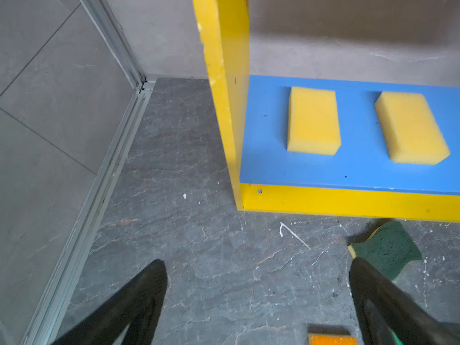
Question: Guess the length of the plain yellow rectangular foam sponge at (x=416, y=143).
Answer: around 11.2cm

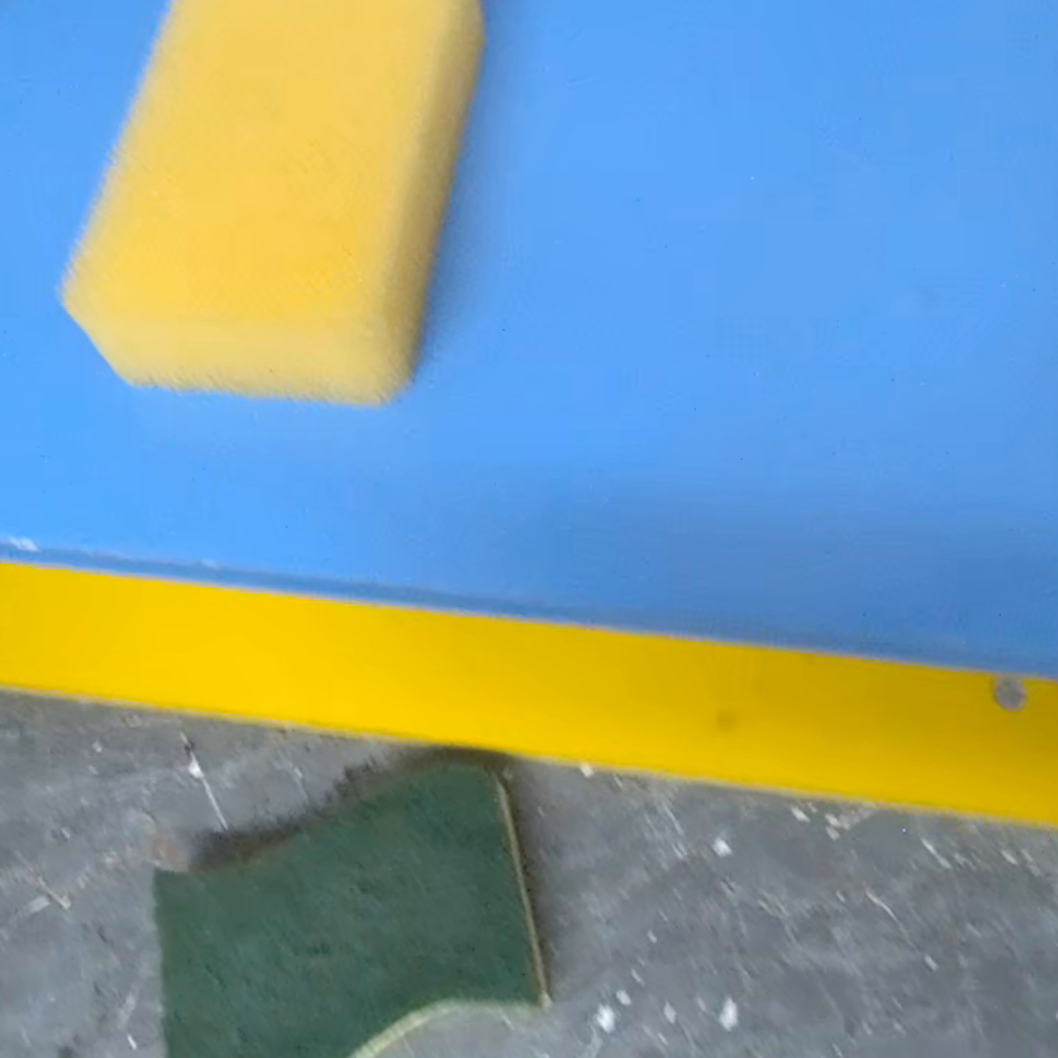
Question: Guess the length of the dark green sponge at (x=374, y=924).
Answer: around 11.0cm

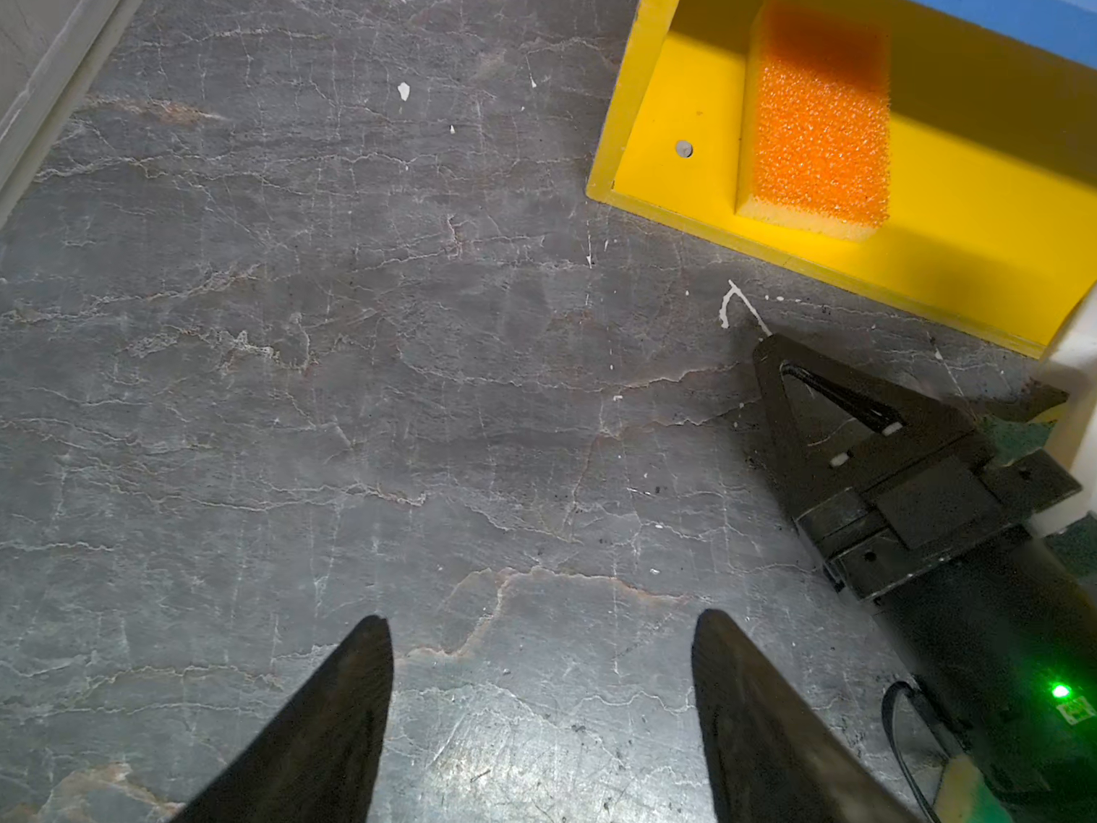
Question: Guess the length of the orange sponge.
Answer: around 11.3cm

